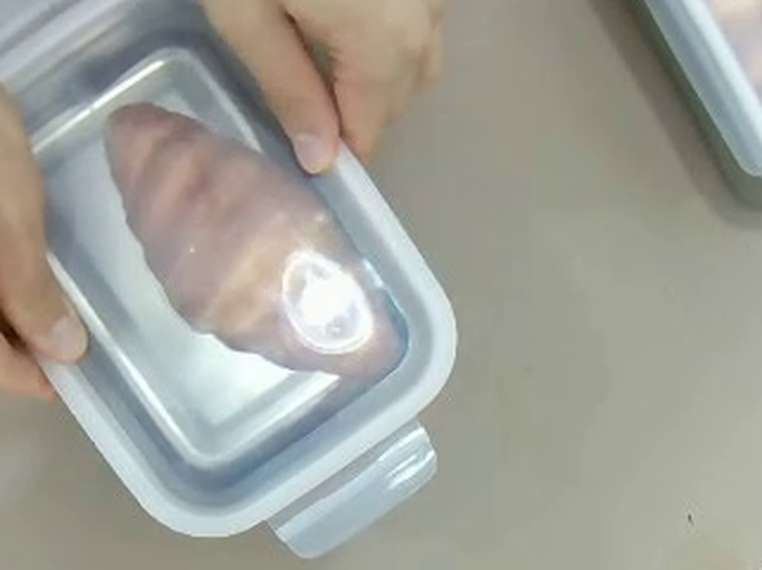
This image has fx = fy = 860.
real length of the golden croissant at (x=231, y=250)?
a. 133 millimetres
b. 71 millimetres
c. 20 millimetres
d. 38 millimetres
a
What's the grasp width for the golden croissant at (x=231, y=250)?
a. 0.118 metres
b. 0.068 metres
b
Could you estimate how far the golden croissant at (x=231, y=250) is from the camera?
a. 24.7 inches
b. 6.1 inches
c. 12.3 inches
c
